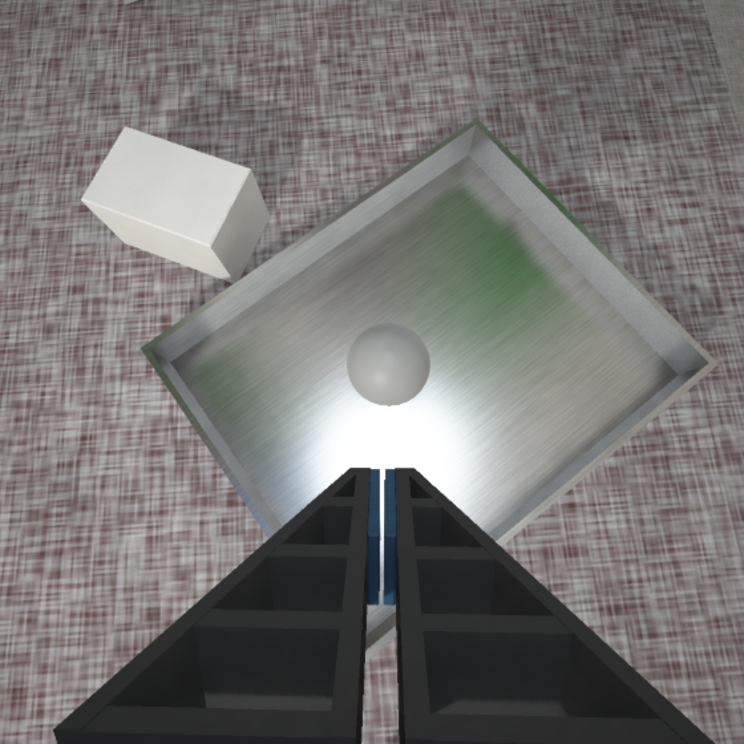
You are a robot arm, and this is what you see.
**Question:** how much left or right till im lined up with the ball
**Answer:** 0.1 inches right

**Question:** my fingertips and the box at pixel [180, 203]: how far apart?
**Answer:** 7.4 inches

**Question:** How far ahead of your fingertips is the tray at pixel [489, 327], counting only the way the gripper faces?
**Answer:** 6.0 inches

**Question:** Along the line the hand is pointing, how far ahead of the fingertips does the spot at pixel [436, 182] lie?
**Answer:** 8.0 inches

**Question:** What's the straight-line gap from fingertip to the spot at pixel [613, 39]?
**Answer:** 13.3 inches

